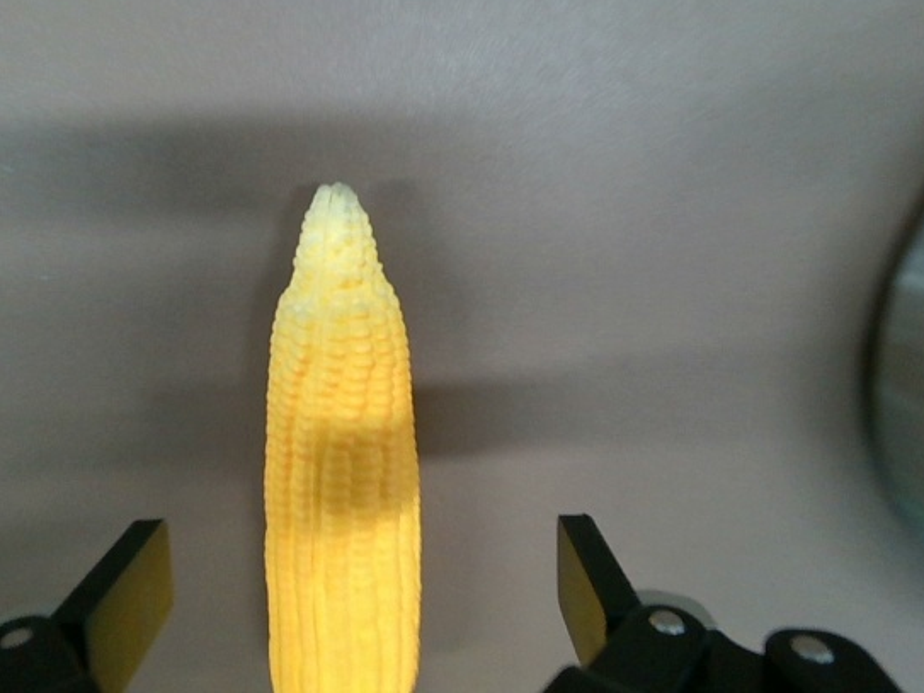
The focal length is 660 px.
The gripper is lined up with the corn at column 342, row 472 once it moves 0.3 in left and 0.3 in up.
